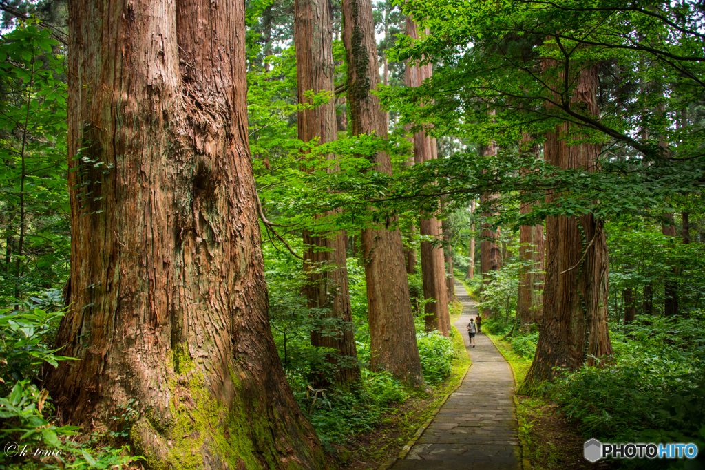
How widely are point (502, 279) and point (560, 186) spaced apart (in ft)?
62.3

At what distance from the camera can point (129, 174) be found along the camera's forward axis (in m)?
2.95

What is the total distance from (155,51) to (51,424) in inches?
111

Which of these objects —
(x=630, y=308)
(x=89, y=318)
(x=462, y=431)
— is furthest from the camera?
(x=630, y=308)

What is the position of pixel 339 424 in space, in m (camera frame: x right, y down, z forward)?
(-0.19, 2.83, 5.61)

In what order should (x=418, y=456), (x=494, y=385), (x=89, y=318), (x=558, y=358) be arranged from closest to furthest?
1. (x=89, y=318)
2. (x=418, y=456)
3. (x=558, y=358)
4. (x=494, y=385)

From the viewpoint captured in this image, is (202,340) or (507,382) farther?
(507,382)

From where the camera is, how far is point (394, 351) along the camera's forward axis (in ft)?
27.6

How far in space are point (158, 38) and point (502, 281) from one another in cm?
2166

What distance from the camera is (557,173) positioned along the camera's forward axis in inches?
186

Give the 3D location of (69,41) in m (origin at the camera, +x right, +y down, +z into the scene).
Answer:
(-2.39, -1.63, 3.16)

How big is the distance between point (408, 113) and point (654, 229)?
11.2 metres

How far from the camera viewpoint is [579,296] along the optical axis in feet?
26.2

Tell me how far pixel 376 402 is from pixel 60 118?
6551mm

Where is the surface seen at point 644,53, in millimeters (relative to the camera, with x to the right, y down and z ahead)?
(4740, -2955, 6109)

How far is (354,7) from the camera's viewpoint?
858 centimetres

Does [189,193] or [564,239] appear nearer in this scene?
[189,193]

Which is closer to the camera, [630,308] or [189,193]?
[189,193]

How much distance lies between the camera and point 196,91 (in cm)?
329

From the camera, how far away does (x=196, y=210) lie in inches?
126

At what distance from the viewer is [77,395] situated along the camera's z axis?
9.02ft

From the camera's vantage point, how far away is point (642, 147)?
4.63 m

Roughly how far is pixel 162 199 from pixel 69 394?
158 cm
